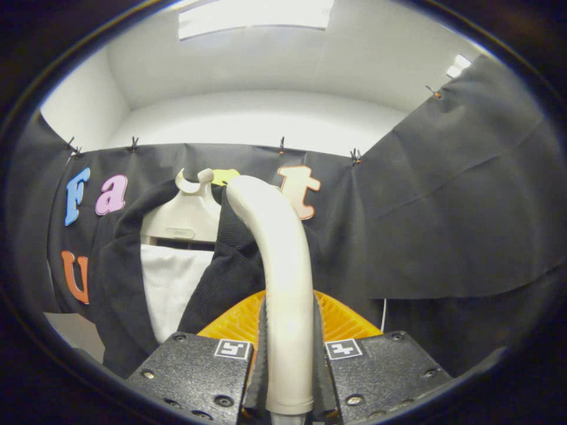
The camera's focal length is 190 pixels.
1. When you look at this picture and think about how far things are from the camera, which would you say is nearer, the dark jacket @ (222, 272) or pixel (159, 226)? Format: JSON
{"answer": "dark jacket @ (222, 272)"}
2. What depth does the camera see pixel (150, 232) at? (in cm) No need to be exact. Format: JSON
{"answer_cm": 21}
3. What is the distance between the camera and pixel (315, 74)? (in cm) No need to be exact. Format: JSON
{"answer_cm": 99}
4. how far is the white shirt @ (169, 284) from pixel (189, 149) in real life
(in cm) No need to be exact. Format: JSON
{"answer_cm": 77}
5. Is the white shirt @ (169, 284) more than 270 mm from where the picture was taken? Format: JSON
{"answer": false}
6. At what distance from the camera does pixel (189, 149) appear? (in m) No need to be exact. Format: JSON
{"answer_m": 0.75}
